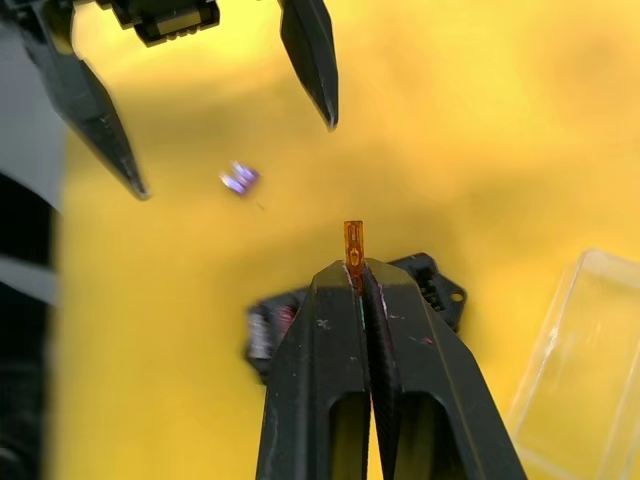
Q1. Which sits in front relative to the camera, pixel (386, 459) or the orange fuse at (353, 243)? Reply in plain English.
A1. Pixel (386, 459) is nearer.

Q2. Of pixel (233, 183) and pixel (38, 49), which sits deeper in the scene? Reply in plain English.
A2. Farther: pixel (233, 183)

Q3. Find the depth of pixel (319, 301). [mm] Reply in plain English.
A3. It's 72 millimeters away.

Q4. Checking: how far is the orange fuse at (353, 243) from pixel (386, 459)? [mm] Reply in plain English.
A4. Roughly 48 millimeters.

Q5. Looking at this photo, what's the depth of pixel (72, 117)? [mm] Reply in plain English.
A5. It's about 128 millimeters away.

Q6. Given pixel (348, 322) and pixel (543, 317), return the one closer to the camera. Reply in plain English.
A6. It looks like pixel (348, 322) is nearer.

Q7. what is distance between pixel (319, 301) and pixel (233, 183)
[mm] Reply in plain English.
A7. My estimate is 180 millimeters.

